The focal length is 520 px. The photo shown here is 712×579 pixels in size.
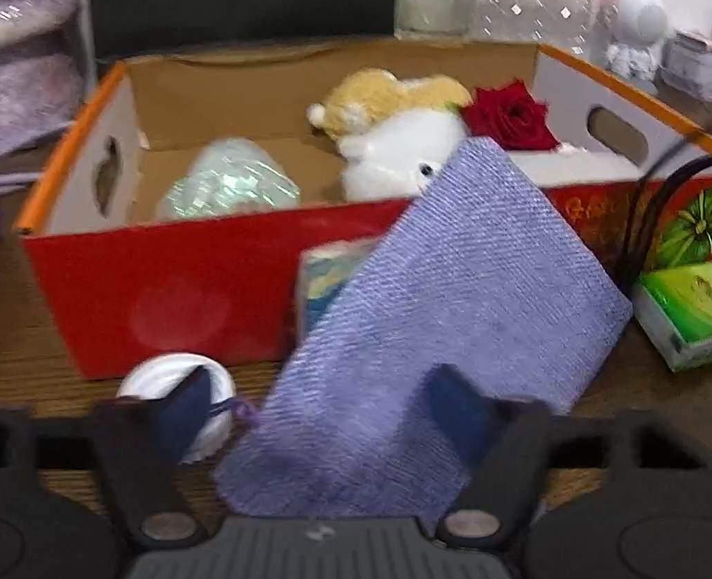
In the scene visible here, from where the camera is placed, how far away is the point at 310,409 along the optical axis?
15.1 centimetres

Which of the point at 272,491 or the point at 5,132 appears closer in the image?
the point at 272,491

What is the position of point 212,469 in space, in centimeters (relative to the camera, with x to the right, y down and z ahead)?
(-4.8, 6.2, 16.5)

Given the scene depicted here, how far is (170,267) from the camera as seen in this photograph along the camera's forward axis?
0.16m

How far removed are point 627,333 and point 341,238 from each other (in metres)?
0.15

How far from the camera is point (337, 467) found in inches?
5.93

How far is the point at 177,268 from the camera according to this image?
159mm

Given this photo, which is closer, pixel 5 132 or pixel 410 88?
pixel 410 88

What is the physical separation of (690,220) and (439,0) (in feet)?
1.30

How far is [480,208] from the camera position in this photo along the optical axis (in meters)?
0.16

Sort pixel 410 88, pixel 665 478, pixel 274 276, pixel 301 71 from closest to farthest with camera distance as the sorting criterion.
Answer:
pixel 665 478 → pixel 274 276 → pixel 410 88 → pixel 301 71

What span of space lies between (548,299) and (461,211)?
0.05m

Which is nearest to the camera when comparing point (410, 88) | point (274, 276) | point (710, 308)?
point (274, 276)

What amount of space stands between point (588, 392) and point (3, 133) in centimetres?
48.5

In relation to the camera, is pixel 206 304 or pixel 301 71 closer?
pixel 206 304

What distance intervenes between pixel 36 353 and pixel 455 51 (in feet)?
1.13

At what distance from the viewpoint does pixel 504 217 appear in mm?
161

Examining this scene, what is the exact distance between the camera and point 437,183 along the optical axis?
0.15 m

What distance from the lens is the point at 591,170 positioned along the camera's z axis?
0.758 feet

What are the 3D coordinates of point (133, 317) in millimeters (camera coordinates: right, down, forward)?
(-78, 11, 170)

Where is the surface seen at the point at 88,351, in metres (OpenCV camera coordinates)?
(-0.101, 0.025, 0.177)

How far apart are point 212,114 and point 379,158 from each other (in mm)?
161

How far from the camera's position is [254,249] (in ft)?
0.53
